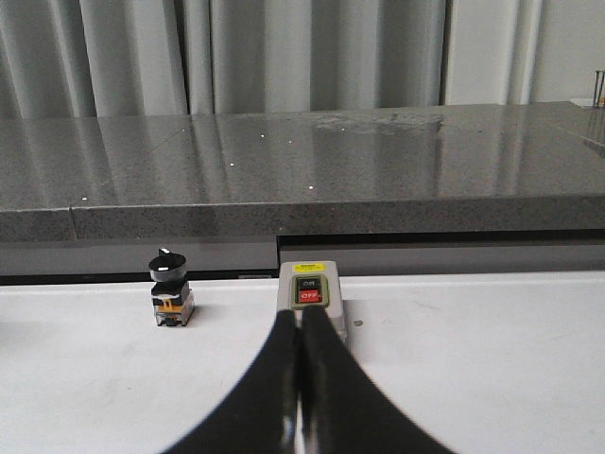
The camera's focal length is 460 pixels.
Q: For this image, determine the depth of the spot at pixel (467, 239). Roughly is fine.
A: 53 cm
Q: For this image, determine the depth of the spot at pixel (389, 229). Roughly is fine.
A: 51 cm
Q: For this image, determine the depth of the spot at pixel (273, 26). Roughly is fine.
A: 107 cm
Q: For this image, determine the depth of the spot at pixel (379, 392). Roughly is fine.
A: 8 cm
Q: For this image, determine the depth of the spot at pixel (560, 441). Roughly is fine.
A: 32 cm
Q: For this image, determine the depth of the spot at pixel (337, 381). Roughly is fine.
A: 8 cm
